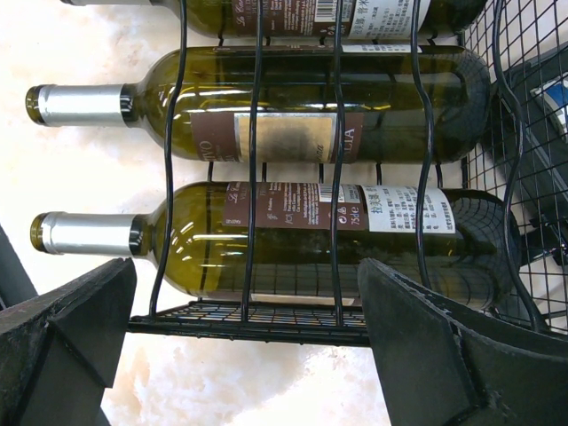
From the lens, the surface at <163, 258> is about 20.2 cm away.
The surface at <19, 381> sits 7.1 cm from the camera.
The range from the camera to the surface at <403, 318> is 10.8 cm.
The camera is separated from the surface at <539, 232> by 25.2 cm.
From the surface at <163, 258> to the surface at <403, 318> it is 13.6 cm.
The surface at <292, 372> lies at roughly 28.3 cm from the camera.
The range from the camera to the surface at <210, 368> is 28.3 cm.
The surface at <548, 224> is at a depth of 25.0 cm.
